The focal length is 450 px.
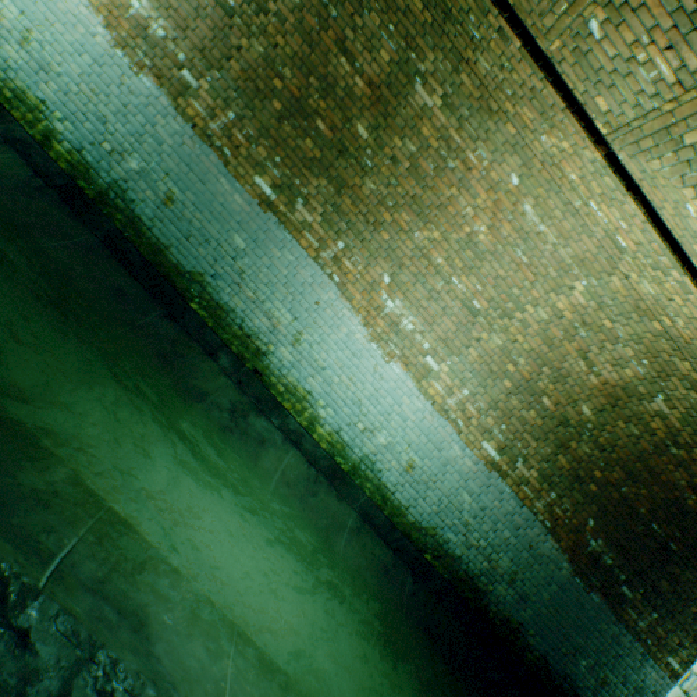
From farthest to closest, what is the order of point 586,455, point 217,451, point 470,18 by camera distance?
1. point 586,455
2. point 217,451
3. point 470,18

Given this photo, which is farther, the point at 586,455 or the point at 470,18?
the point at 586,455

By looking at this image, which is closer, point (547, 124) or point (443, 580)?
point (547, 124)

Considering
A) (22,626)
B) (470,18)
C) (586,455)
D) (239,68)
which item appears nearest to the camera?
(22,626)

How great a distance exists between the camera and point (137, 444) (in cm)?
425

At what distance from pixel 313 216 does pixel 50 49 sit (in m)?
3.79

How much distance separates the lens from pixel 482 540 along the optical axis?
22.7ft

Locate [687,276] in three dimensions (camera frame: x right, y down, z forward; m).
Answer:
(3.09, -0.66, 3.77)

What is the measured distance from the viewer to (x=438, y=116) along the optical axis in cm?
497

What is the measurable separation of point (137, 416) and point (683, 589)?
8527 mm

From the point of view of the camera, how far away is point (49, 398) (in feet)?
12.2

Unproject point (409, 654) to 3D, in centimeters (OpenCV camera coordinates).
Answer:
(75, 359, 550)

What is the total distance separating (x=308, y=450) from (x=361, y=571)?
168 cm

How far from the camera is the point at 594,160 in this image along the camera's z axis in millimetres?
3681

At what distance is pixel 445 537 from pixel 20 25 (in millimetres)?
8903

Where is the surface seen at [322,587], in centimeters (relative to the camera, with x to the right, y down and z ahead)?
(-26, 264, 520)

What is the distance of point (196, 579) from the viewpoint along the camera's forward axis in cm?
363

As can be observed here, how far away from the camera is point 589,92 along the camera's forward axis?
3.34 meters

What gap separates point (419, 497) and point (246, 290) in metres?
3.93

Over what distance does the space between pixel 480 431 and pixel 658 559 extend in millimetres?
3663

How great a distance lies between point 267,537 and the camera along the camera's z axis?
5.00 m

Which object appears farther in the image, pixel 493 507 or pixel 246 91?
pixel 493 507

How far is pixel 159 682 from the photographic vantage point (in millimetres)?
2263
